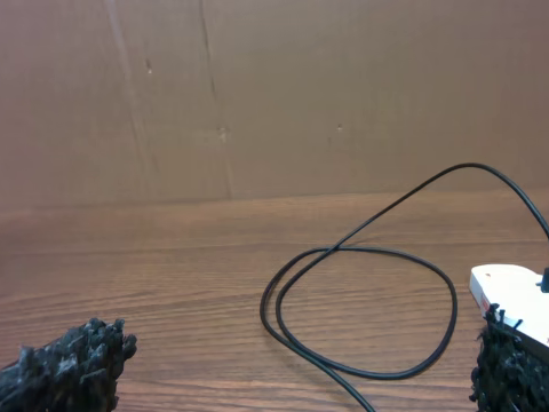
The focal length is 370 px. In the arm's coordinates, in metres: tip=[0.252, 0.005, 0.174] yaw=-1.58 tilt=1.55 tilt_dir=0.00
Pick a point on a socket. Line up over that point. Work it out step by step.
Socket: pixel (536, 300)
Spot straight below the gripper: below the image
Gap right in the image: about 0.172 m
Gap up in the image: about 0.159 m
Image right, in the arm's axes = (cos(yaw), sin(yaw)) = (cos(-1.58), sin(-1.58)) = (-0.009, -1.000)
Image up, in the arm's axes = (-sin(yaw), cos(yaw)) = (1.000, -0.009)
Move = gap right * image right + gap up * image up = 0.172 * (-0.009, -1.000) + 0.159 * (1.000, -0.009) = (0.157, -0.173) m
Target = tip + move = (0.252, 0.005) + (0.157, -0.173) = (0.409, -0.168) m
Length of the move = sqrt(0.157^2 + (-0.173)^2) = 0.234 m
Lined up before moving (within 0.02 m)? 0.234 >= 0.02, so no
